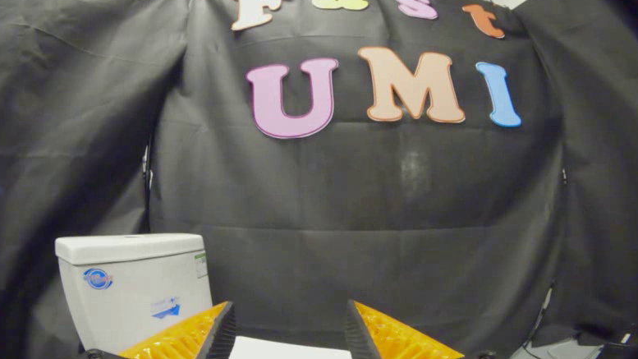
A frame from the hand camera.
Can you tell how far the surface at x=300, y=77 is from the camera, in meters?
0.815 m
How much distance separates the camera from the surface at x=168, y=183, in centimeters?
75.8 cm
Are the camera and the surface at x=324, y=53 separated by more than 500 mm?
yes
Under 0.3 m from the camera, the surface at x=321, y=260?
no
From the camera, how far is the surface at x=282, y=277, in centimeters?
74.3 cm
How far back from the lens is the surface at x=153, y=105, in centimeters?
75.5 cm
